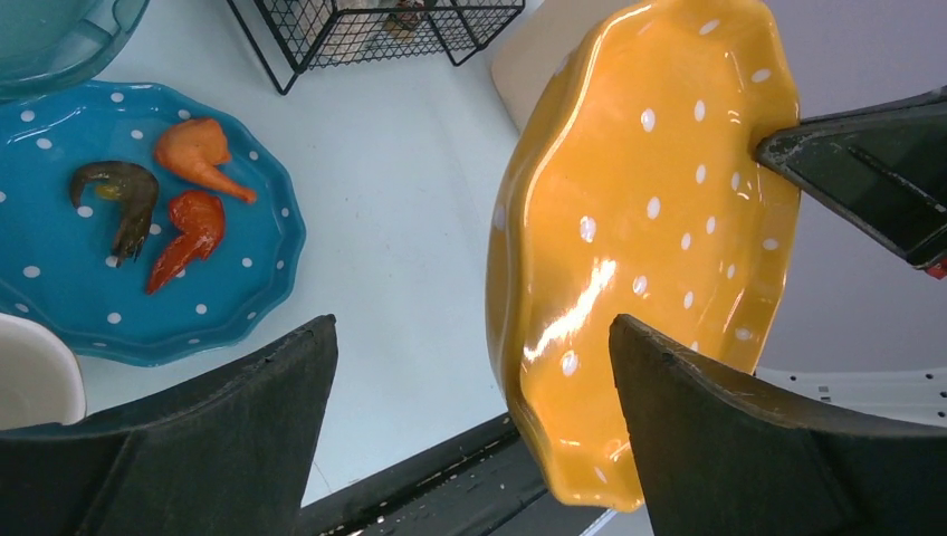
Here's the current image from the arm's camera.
Suppose another picture is butted against this photo's left edge. Is the rack at (329, 32) nearer that shared border than the opposite edge?
Answer: Yes
Rotate the picture 90 degrees anticlockwise: which edge, top or bottom, is the rack at (329, 32) now closer to?
Answer: Bottom
